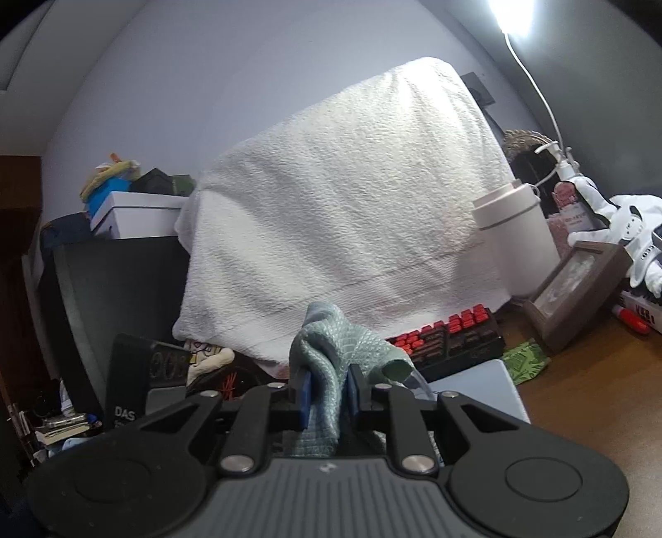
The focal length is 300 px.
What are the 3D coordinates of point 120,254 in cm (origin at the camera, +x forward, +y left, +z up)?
(47.0, 38.0, 8.7)

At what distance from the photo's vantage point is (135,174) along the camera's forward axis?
22.59 inches

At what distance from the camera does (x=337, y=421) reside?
0.110m

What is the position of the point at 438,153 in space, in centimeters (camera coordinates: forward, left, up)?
(39.9, -16.3, 21.9)

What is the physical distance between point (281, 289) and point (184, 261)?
285mm

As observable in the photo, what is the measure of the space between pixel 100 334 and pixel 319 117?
1.620 ft

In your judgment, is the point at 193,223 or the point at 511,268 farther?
the point at 193,223

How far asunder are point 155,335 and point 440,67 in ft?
2.236

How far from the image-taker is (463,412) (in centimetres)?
7.5

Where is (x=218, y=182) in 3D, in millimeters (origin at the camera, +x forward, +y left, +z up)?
(493, 193, 211)

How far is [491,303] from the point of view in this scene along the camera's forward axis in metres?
0.396

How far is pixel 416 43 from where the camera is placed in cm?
49.3

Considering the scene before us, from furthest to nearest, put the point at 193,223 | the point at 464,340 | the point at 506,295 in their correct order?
the point at 193,223
the point at 506,295
the point at 464,340

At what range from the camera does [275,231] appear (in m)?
0.473

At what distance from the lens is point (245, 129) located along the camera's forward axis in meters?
0.667

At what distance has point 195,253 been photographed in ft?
1.538

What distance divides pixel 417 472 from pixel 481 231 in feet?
1.192

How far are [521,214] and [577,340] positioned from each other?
160mm

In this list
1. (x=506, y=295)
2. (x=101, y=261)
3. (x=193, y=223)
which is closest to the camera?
(x=506, y=295)

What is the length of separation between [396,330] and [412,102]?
0.362m

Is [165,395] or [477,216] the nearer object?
[165,395]

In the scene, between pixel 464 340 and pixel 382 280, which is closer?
pixel 464 340

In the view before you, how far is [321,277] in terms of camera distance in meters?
0.464
